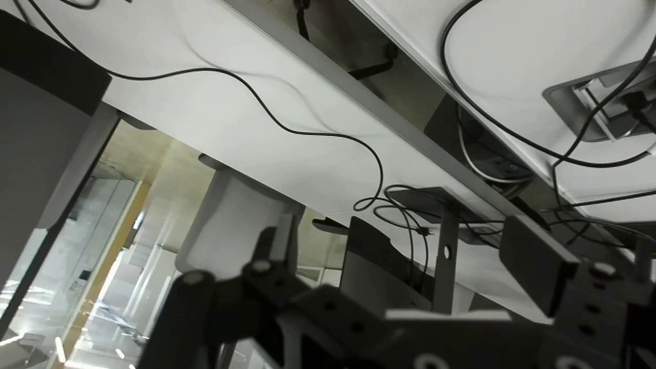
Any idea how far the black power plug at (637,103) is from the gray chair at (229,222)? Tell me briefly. Straight line: 141.9cm.
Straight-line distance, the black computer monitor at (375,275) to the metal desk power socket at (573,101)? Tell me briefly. Close to 49.9cm.
